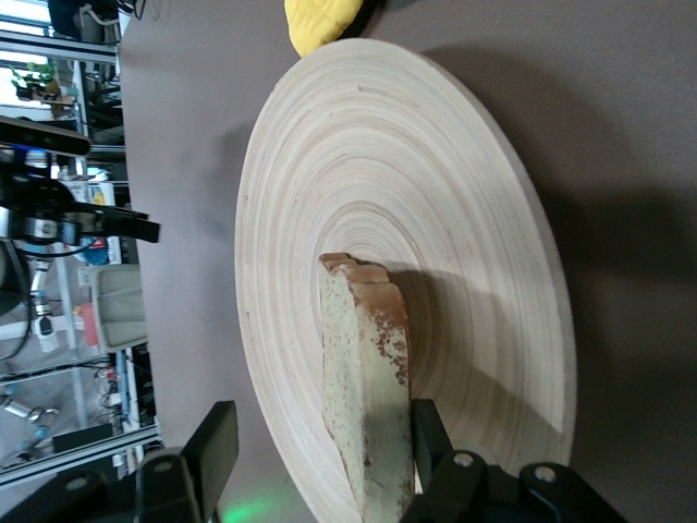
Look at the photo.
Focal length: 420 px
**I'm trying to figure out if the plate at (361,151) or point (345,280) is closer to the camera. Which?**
Should be point (345,280).

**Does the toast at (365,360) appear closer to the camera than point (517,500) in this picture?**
no

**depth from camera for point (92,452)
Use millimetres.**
Its depth is about 1355 millimetres.

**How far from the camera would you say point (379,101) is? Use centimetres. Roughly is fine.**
The depth is 21 centimetres.

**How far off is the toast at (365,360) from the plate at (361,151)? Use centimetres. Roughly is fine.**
Somewhere around 13 centimetres.

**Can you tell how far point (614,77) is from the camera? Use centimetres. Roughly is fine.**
The depth is 15 centimetres.

